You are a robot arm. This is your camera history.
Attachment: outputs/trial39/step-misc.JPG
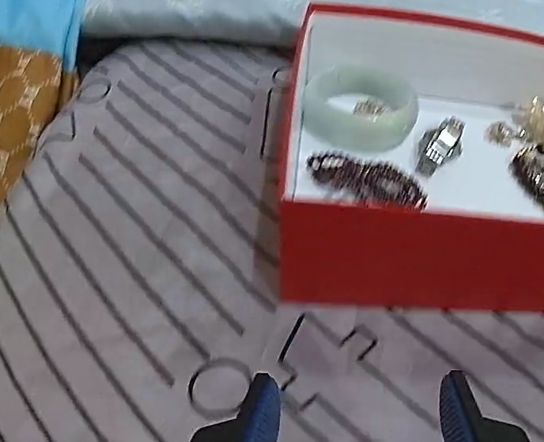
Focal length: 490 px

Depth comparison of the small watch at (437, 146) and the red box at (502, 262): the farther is the small watch.
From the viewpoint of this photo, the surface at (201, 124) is 30 cm away.
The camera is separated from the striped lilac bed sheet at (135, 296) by 22 cm.
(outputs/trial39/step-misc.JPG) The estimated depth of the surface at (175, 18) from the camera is 34 cm.
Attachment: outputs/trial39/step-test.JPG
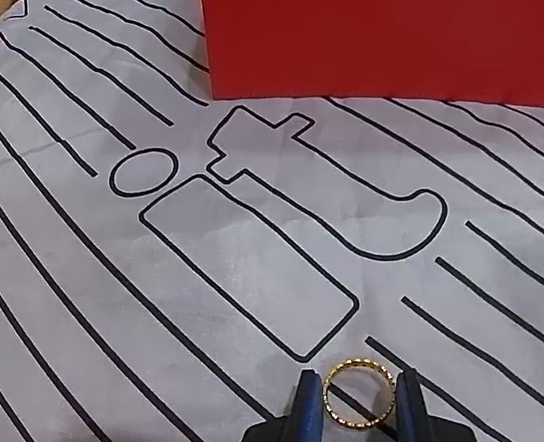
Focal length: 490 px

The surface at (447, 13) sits 17 cm from the camera.
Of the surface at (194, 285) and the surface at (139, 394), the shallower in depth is the surface at (139, 394).
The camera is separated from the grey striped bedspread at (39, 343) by 14 cm.
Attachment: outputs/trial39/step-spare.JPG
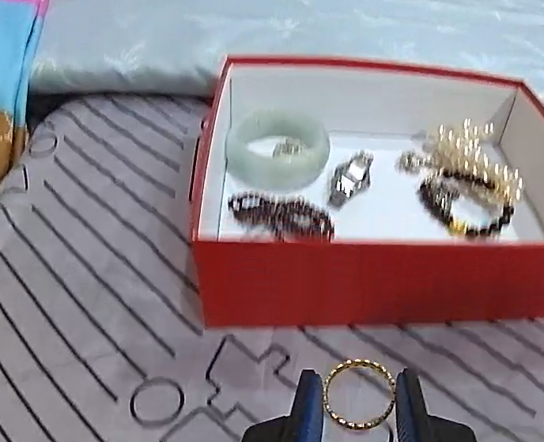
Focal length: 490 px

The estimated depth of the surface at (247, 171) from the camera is 32 cm.
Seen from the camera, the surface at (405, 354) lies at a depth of 23 cm.
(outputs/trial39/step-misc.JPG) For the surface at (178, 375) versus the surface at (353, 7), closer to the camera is the surface at (178, 375).
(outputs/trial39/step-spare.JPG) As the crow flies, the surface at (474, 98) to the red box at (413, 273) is 20 cm.
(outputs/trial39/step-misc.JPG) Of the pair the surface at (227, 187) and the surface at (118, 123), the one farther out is the surface at (118, 123).
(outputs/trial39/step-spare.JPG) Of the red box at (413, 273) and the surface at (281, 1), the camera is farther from the surface at (281, 1).
